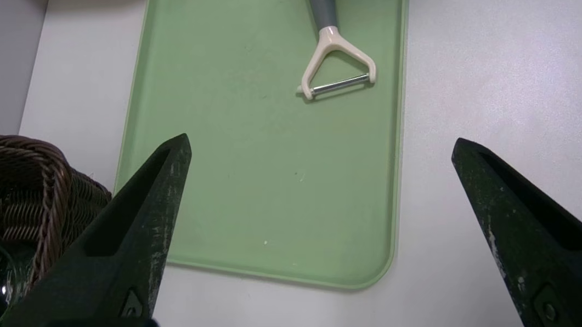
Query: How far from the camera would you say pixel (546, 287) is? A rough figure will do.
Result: ~8 cm
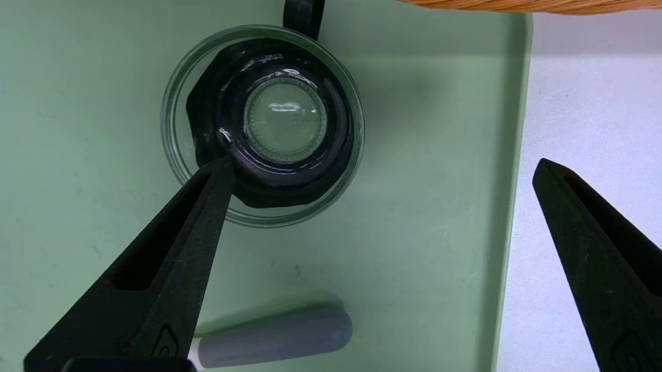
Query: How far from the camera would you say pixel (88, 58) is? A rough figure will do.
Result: ~20 cm
